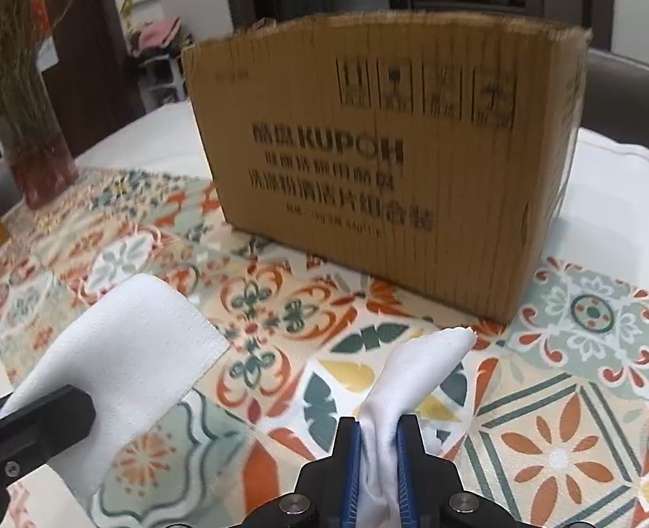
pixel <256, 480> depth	15.6 cm
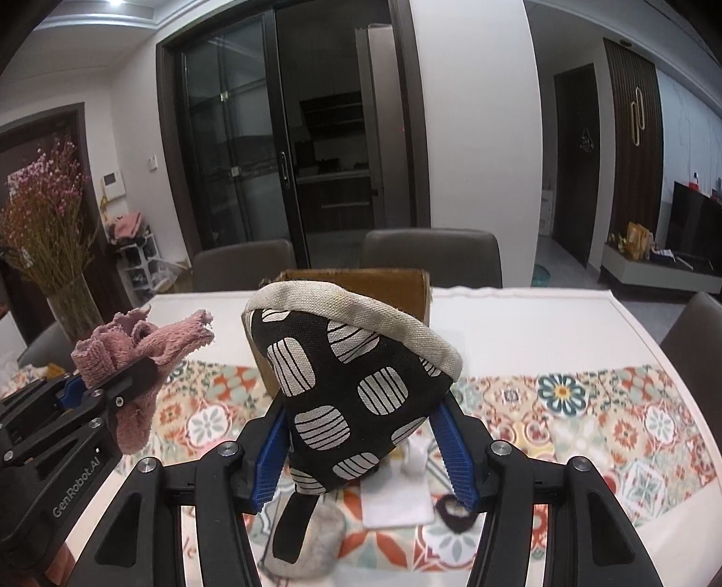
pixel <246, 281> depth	81.0 cm
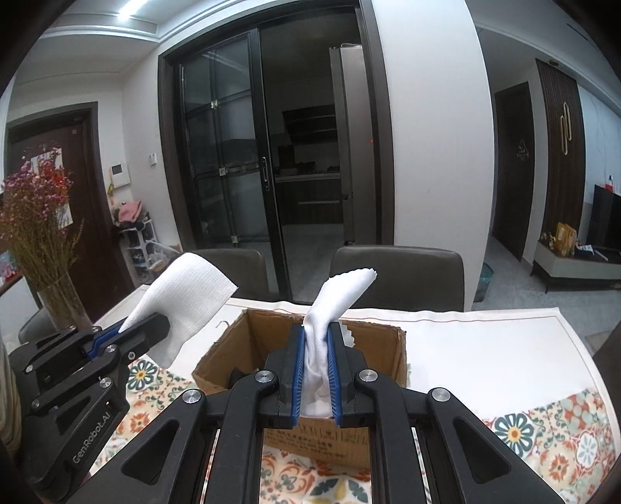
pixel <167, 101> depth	120.5 cm
